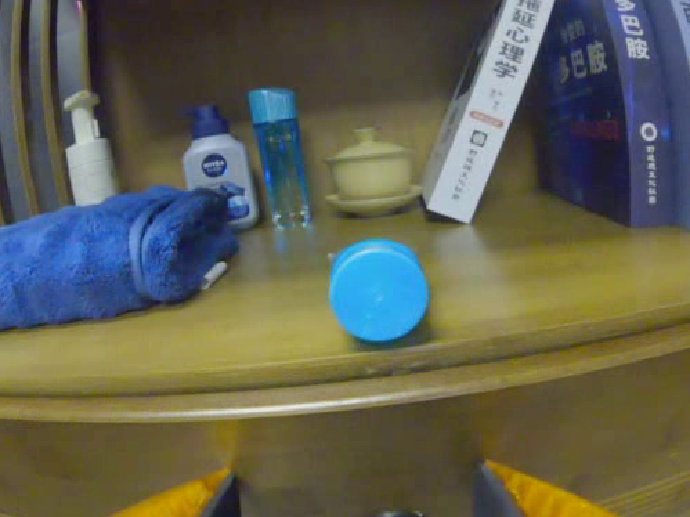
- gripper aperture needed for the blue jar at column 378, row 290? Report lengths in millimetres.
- 30 mm
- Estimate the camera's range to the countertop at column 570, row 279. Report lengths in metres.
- 0.176 m
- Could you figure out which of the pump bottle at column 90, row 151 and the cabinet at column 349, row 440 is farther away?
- the pump bottle
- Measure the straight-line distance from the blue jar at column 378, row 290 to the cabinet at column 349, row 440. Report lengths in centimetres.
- 5.2 cm
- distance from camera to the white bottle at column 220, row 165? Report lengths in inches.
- 14.9 in
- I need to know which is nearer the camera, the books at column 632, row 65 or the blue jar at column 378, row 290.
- the blue jar
